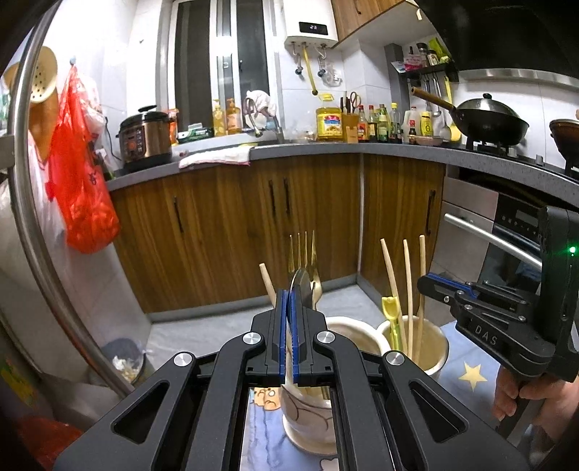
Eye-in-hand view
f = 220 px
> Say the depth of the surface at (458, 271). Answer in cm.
53.5
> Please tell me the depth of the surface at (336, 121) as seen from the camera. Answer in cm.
120.4
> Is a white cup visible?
Yes.
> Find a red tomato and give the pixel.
Not in view.
